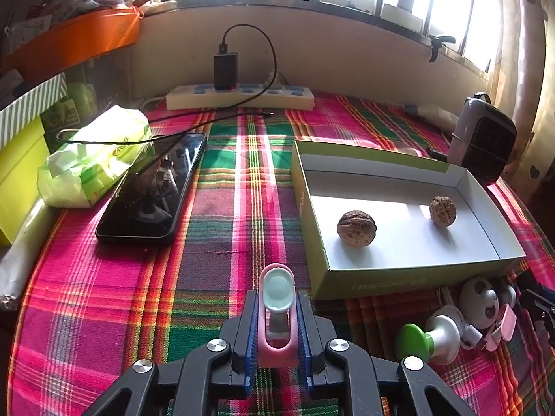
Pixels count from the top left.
Ignore everything else; how wide is the pink clip seen at (281, 353)?
1.7 centimeters
which one is more distant the pink clip seen at (281, 353) or the black phone
the black phone
How far back from the lens is the power strip?
33.9 centimeters
